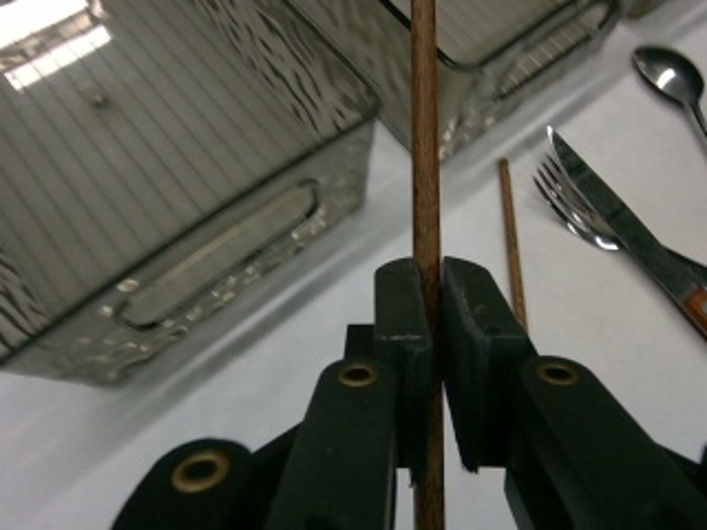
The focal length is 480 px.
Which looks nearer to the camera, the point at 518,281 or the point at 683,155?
the point at 518,281

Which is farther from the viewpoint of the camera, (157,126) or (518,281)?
(157,126)

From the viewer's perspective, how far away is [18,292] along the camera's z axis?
21.1cm

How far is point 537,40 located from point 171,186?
0.183 meters

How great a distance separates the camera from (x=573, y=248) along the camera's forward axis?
0.238 metres

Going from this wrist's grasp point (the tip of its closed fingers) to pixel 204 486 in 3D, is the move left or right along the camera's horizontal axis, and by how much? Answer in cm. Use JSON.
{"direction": "left", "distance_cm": 3.5}

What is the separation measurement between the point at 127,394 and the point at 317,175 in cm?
12.5

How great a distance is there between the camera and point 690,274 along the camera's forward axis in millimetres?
222

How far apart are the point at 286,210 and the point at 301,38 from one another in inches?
2.79

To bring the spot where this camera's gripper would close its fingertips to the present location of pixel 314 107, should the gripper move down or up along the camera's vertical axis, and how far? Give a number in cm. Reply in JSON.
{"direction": "up", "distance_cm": 8.2}

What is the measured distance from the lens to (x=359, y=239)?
238 mm

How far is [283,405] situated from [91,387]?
0.082 m

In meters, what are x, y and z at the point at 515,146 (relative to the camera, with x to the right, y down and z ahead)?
(0.090, -0.065, 0.258)

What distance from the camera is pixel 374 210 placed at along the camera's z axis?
0.244 metres

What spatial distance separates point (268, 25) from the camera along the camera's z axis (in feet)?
0.693

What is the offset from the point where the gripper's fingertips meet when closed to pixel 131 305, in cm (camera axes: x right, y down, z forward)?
(-9.2, 0.6, 5.4)

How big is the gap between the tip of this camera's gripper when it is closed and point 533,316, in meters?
0.134

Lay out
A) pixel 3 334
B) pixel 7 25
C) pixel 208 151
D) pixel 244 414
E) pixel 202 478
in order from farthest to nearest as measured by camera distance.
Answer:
pixel 7 25 > pixel 208 151 > pixel 244 414 > pixel 3 334 > pixel 202 478

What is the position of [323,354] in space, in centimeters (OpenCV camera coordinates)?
(-1.3, 4.0, 21.9)

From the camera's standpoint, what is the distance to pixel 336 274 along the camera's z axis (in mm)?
232

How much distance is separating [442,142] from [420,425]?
178 mm

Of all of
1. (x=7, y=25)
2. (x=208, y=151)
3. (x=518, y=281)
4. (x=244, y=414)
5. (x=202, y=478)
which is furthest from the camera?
(x=7, y=25)

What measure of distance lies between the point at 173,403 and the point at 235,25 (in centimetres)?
18.3

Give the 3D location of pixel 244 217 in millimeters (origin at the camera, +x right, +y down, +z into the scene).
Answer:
(-37, -16, 168)

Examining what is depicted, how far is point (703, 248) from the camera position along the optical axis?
0.239 metres

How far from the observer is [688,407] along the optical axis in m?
0.212

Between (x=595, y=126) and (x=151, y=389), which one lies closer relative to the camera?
(x=151, y=389)
